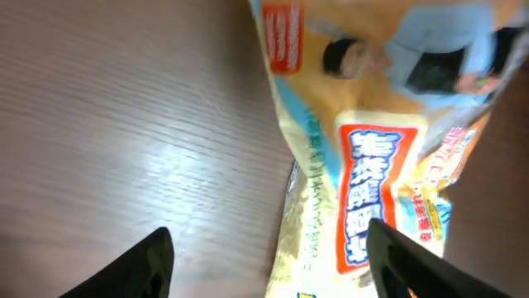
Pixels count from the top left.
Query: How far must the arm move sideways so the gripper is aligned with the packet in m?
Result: right: 0.056 m
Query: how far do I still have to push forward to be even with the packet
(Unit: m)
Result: roughly 0.048 m
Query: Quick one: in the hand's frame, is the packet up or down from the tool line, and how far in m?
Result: up: 0.023 m
